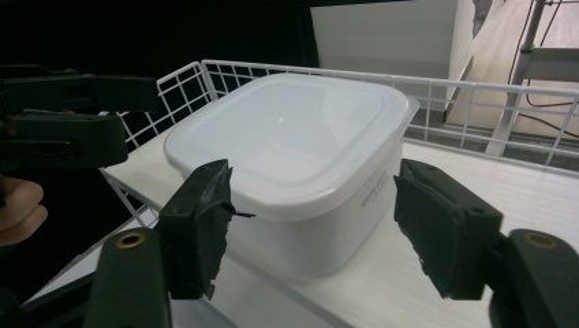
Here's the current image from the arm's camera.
**Question:** Give the 3D distance separating the point at 344,284 and the point at 529,142. In centimetres, please. No need to be exact.
**Answer:** The real-world distance between the point at 344,284 and the point at 529,142 is approximately 161 cm.

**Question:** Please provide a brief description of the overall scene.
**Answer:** A white, rounded rectangular container with its lid on rests on a white surface bordered by white wire mesh. Dark gripper jaws are positioned on either side of it, and part of a hand is visible at the left edge. The background includes a dark area on the left and metal framing with cables on the right.

**Question:** What's the distance to the point at 249,279 from the camera position? In centimetres, please. No need to be exact.
**Answer:** The camera's distance to the point at 249,279 comes out to 38 cm.

**Question:** Give me the direct distance from the shut lid at 301,144 to the point at 257,118. In centimetres, please. No need to be exact.
**Answer:** The Euclidean distance from the shut lid at 301,144 to the point at 257,118 measures 4 cm.

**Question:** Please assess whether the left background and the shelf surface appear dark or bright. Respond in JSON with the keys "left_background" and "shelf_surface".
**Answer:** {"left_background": "dark", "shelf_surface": "bright"}

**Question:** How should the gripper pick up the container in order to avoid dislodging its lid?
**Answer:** The gripper should grasp the container firmly by the opposite sides of its body, below the rim, and keep it level while lifting.

